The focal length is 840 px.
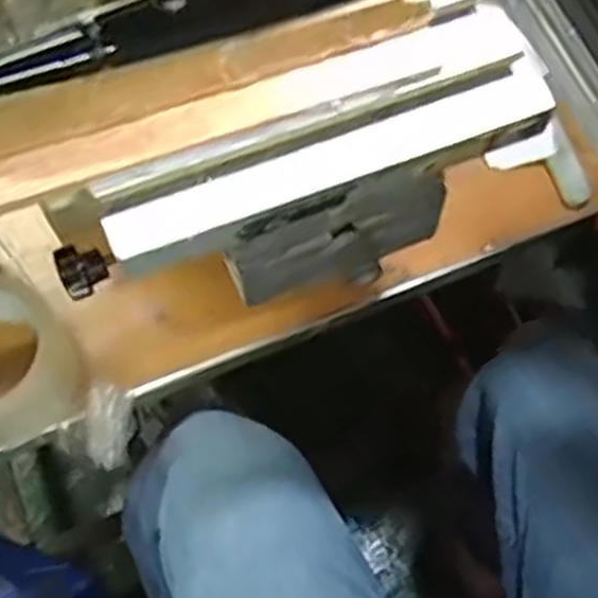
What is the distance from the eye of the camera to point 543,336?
0.660m

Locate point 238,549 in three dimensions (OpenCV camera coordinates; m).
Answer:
(-0.036, 0.149, 0.486)

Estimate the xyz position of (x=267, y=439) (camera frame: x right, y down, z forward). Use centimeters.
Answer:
(-2.0, 9.0, 53.2)

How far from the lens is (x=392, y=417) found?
3.578ft

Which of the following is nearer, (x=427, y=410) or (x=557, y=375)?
(x=557, y=375)

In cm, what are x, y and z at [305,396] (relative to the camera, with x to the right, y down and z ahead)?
(1.0, 13.2, 112.9)

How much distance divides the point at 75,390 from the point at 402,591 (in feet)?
2.401

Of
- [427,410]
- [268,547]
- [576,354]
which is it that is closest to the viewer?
[268,547]

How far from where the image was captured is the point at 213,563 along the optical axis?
0.489 metres

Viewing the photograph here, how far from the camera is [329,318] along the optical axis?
568 mm

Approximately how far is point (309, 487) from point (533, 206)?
10.10 inches

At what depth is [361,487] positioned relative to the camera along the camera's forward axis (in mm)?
1142

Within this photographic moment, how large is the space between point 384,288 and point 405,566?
67.3cm

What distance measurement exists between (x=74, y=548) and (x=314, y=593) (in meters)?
0.786

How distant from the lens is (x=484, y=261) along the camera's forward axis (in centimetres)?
56.6

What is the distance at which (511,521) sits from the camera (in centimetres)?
62.2

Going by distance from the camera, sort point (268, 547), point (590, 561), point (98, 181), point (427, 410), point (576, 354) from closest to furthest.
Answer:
point (98, 181), point (268, 547), point (590, 561), point (576, 354), point (427, 410)

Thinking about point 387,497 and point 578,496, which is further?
point 387,497

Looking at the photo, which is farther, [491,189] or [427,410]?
[427,410]

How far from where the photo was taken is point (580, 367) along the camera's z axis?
0.634 meters

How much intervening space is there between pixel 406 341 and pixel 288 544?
1.973ft

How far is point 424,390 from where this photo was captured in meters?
1.061

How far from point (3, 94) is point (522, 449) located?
1.443 feet
